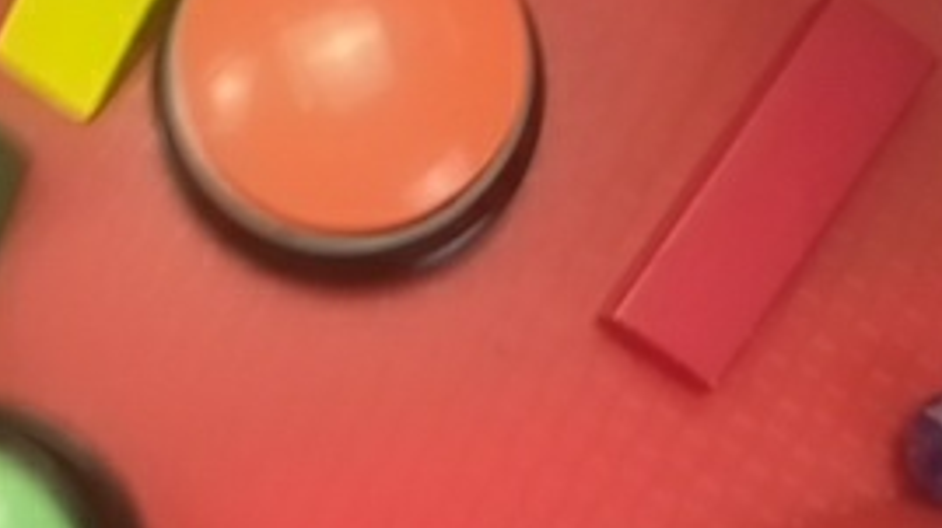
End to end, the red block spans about 93 mm.
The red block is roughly 29 mm across.
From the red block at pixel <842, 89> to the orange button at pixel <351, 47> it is 111 mm.
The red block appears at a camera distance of 252 mm.
